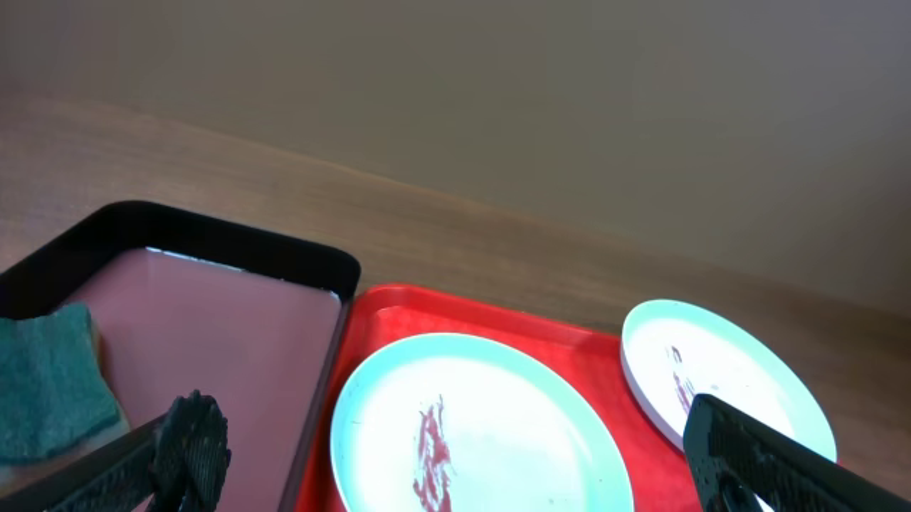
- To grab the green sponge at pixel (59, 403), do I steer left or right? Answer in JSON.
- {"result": "left"}
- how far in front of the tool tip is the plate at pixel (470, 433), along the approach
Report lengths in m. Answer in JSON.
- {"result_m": 0.148}
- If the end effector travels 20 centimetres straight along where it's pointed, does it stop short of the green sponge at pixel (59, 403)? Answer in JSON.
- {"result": false}
